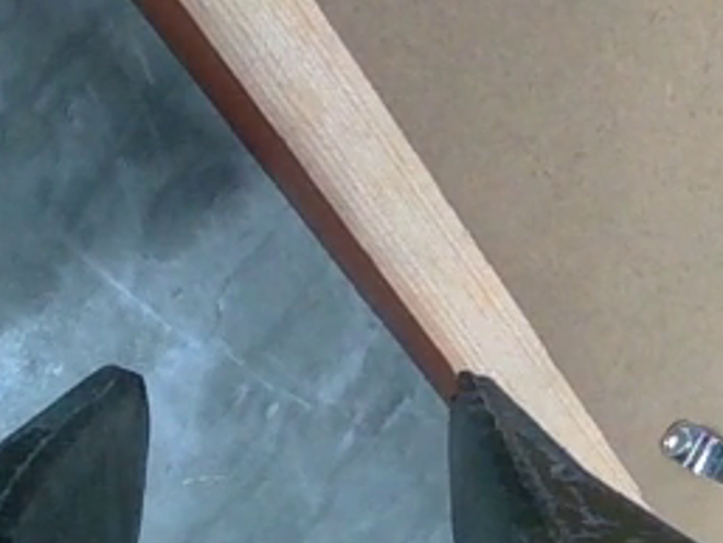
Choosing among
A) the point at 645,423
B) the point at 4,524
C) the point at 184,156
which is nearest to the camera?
the point at 4,524

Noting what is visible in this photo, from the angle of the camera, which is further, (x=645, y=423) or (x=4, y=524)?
(x=645, y=423)

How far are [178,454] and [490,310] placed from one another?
5.2cm

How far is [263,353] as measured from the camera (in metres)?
0.186

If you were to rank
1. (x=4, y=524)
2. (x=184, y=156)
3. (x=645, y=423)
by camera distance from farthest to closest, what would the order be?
(x=645, y=423) > (x=184, y=156) > (x=4, y=524)

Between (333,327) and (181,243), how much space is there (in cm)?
3.1

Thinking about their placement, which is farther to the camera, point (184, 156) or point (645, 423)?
point (645, 423)

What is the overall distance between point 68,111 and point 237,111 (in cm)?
2.2

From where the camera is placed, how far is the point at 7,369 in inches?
6.45

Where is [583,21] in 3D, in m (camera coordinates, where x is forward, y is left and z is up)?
(0.185, -0.034, 0.038)

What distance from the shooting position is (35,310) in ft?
0.536

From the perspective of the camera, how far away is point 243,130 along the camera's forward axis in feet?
0.536

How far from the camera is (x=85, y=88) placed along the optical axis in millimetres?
157

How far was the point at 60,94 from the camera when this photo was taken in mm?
155

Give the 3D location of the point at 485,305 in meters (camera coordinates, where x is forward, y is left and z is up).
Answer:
(0.180, -0.018, -0.005)

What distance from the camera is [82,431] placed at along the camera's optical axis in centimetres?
11.8

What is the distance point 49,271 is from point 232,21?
4.4cm

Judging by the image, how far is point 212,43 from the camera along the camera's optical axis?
0.473 feet

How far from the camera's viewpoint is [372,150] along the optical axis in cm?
16.1

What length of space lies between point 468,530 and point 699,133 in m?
0.103

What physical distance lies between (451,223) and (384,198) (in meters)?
0.013

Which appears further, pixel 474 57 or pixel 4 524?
pixel 474 57

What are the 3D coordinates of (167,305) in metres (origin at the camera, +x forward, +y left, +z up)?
(0.174, 0.028, -0.005)
